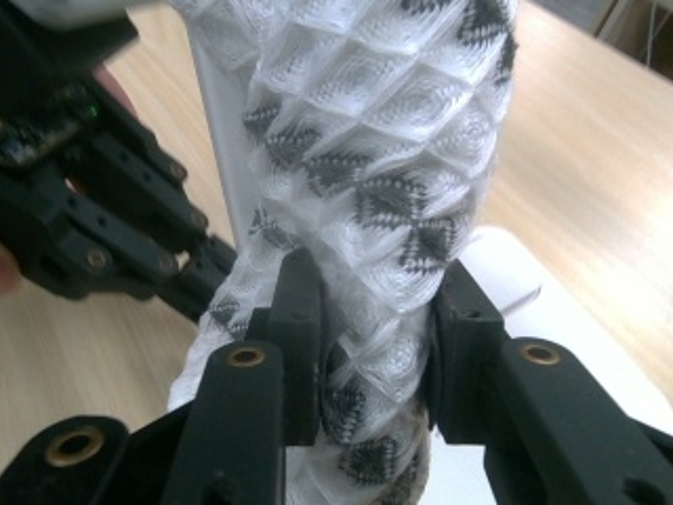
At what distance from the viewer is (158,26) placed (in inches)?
14.01

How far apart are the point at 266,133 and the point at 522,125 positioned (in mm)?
295

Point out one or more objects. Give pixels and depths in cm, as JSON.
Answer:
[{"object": "white-and-grey waffle cloth", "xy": [385, 158], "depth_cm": 7.7}]

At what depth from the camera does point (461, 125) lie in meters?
0.077

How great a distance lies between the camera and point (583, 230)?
0.272 m

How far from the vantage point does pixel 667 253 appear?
26.9 centimetres

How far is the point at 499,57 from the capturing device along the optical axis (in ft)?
0.247

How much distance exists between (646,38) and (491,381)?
190.0 centimetres

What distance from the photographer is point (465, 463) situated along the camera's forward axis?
0.169 metres

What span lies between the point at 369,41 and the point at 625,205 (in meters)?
0.278

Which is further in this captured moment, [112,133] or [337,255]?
[112,133]

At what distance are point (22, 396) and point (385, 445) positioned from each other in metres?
0.167

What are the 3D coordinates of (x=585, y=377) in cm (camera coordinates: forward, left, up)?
(6.5, -3.5, -1.8)

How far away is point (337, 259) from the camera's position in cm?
8.1

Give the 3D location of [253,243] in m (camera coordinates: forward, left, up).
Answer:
(0.101, 0.018, 0.002)

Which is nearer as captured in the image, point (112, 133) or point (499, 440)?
point (499, 440)

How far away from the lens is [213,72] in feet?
0.299

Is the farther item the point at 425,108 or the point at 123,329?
the point at 123,329
